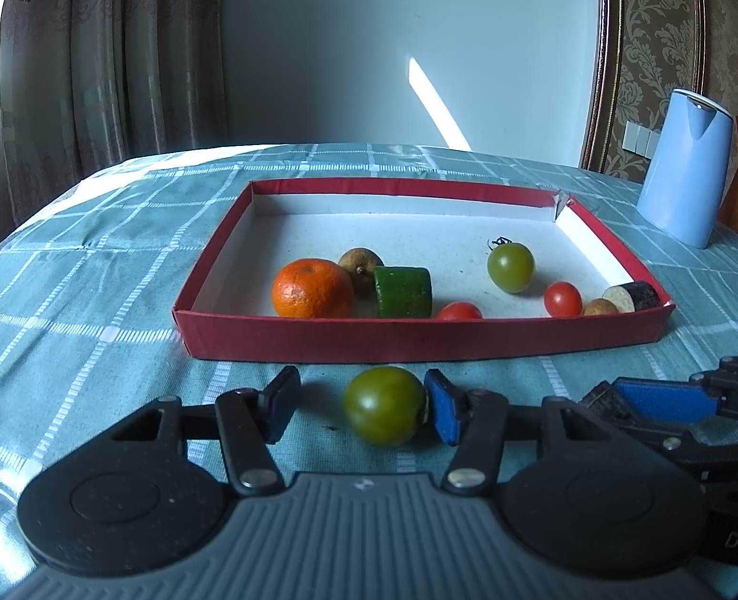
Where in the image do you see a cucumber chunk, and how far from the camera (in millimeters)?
[403, 292], 185 millimeters

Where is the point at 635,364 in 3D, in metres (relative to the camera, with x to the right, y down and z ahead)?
(0.176, 0.044, 0.182)

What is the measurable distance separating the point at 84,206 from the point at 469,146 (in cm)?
102.9

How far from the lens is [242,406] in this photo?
0.09m

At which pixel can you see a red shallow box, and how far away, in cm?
(260, 334), 16.1 cm

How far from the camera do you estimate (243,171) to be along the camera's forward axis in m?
0.42

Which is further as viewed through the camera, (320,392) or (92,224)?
(92,224)

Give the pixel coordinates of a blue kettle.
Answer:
(685, 168)

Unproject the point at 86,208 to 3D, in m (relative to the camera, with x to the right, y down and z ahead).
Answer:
(-0.373, -0.119, 0.347)

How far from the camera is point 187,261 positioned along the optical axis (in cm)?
25.0

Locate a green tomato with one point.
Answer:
(384,406)

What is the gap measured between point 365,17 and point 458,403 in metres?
1.16

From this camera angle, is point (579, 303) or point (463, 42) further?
point (463, 42)

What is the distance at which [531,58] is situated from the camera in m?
0.79

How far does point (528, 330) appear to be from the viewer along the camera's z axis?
0.555 ft

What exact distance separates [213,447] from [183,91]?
118.6 centimetres

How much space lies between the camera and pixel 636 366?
0.593 ft

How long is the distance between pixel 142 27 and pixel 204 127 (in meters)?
0.49

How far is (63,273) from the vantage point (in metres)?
0.23

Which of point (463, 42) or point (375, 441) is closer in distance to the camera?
point (375, 441)

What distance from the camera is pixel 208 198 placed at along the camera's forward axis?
35.1 centimetres
